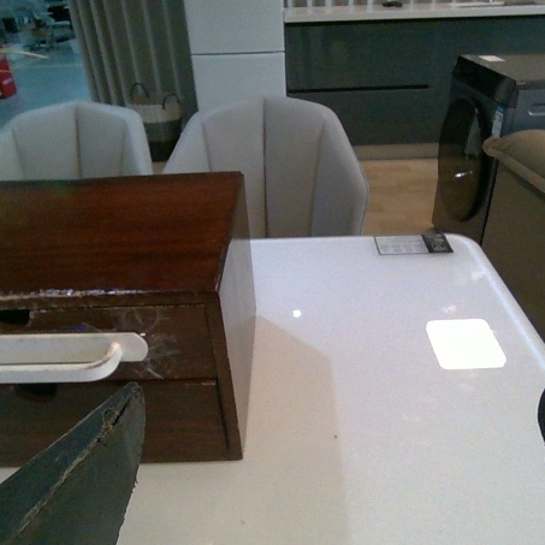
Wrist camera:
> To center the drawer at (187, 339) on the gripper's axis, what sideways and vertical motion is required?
Shift 0.101 m to the left and 0.162 m down.
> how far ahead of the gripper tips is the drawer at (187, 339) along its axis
Close to 0.245 m.
